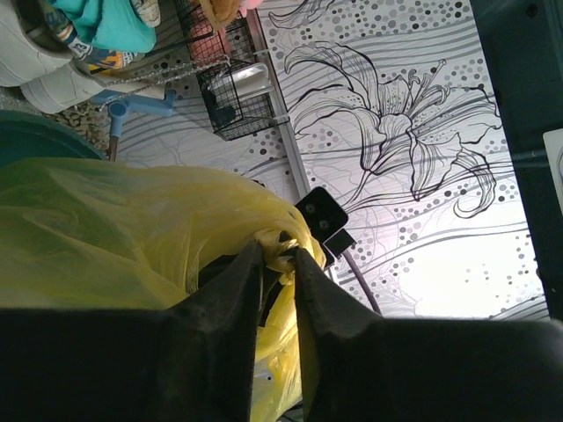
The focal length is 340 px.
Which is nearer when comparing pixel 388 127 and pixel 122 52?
pixel 122 52

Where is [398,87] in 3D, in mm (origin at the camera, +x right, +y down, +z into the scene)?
(281, -311, 814)

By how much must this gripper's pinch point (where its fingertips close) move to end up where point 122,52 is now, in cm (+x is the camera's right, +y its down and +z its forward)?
(-23.4, -26.1, 35.3)

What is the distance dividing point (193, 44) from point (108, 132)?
273 mm

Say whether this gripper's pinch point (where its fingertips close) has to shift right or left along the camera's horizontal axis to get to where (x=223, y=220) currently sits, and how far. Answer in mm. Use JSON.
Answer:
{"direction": "left", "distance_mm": 25}

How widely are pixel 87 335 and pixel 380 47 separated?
918 mm

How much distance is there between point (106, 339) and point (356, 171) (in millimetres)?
831

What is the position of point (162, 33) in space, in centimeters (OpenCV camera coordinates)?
(-27.7, -42.7, 78.6)

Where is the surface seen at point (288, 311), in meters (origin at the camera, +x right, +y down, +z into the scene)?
(0.003, 0.046, 0.166)

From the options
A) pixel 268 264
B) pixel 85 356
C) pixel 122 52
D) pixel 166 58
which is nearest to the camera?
pixel 85 356

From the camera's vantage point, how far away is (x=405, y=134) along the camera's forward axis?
81.9 cm

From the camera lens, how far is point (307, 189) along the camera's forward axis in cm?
83.7

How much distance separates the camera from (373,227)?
838 millimetres

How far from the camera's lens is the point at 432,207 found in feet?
2.712

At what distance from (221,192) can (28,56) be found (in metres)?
0.524

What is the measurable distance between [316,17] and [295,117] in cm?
24.4

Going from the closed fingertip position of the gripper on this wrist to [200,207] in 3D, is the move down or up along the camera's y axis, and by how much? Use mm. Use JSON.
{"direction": "up", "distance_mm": 20}

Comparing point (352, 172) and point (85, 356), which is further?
point (352, 172)

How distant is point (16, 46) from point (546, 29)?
2.884m

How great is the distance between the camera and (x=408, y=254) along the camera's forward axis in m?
0.837

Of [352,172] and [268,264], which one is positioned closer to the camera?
[268,264]

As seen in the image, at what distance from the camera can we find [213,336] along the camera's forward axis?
0.044 meters

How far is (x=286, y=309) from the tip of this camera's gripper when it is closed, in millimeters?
34

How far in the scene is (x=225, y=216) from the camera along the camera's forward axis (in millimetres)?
163

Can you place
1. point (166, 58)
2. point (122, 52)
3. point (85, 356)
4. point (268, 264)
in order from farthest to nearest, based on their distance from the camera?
1. point (166, 58)
2. point (122, 52)
3. point (268, 264)
4. point (85, 356)

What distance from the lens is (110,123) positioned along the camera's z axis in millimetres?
756

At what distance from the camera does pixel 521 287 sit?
0.829m
